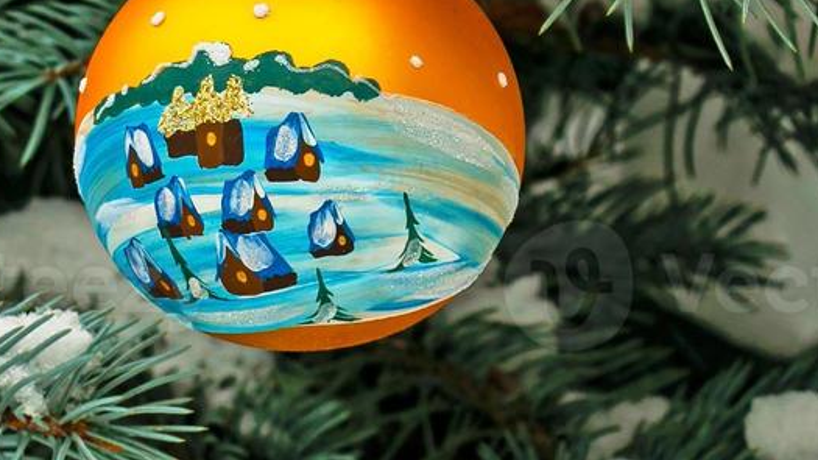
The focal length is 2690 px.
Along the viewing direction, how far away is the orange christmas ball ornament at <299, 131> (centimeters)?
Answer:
47.8 cm.
